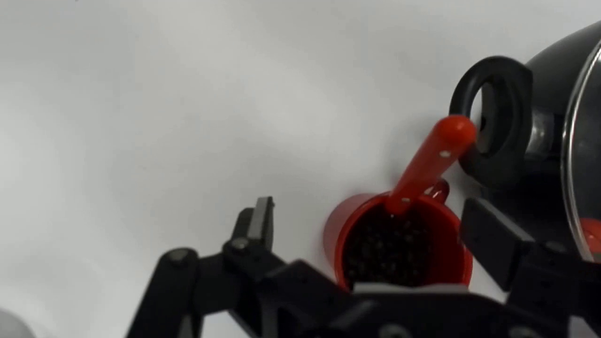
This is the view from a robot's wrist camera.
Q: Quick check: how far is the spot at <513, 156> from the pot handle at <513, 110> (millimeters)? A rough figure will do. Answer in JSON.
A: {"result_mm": 28}
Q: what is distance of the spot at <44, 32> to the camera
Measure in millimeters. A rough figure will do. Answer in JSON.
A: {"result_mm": 285}
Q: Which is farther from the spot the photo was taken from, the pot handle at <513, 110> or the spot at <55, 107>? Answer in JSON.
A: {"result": "spot at <55, 107>"}
